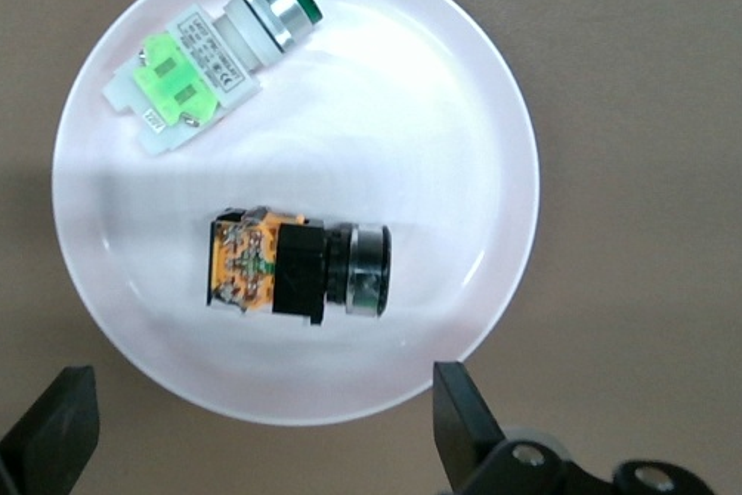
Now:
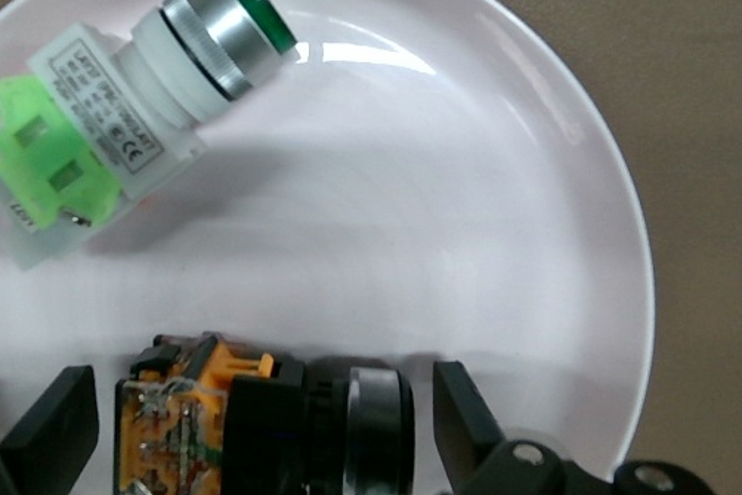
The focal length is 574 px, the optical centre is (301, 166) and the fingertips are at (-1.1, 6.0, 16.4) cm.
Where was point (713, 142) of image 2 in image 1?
[583, 87]
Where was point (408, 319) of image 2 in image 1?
[388, 198]
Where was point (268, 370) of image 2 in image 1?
[302, 220]
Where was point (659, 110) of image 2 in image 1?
[551, 66]
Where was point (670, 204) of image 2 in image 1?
[554, 129]
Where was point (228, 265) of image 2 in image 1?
[274, 160]
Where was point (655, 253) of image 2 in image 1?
[541, 161]
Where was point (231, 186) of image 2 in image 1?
[278, 110]
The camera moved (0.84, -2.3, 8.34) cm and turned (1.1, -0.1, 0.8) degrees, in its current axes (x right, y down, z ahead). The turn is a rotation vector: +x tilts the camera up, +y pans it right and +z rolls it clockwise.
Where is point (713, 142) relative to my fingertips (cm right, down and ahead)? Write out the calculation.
Same point in image 1: (583, 87)
Lens distortion: small
Without the rotation = (583, 87) rotated by (-1.1, 0.1, -0.8) degrees = (582, 94)
Parallax in x = 582 - 713 = -131 px
Pixels from centre = 582 - 301 = 281 px
Depth = (focal length · move right - pixels from centre · move ahead) / parallax = (574 · 0.84 - 281 · 8.34) / (-131) = (482.16 - 2343.54) / (-131) = -1861.38 / (-131) = 14.2 cm
Right of the camera = (x - centre x) · depth / focal length = (713 - 301) · 14.2 / 574 = 10.2 cm
Down from the camera = (y - centre y) · depth / focal length = (142 - 166) · 14.2 / 574 = -0.6 cm
Offset = (right, down, depth) - fingertips = (10.2, -0.6, 14.2) - (-1.1, 6.0, 16.4) = (11.3, -6.6, -2.2) cm
Would closing now pinch that exact spot? no
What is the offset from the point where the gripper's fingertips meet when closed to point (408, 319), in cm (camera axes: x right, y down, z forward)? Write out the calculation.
Same point in image 1: (388, 198)
Lens distortion: small
Without the rotation = (388, 198) rotated by (-1.1, 0.1, -0.8) degrees = (390, 208)
Parallax in y = 208 - 319 = -111 px
Pixels from centre = 208 - 166 = 42 px
Depth = (focal length · move down - pixels from centre · move ahead) / parallax = (574 · (-2.3) - 42 · 8.34) / (-111) = (-1320.2 - 350.28) / (-111) = -1670.48 / (-111) = 15.0 cm
Right of the camera = (x - centre x) · depth / focal length = (408 - 301) · 15.0 / 574 = 2.8 cm
Down from the camera = (y - centre y) · depth / focal length = (319 - 166) · 15.0 / 574 = 4.0 cm
Offset = (right, down, depth) - fingertips = (2.8, 4.0, 15.0) - (-1.1, 6.0, 16.4) = (3.9, -2.0, -1.4) cm
Would closing now pinch that exact spot? no
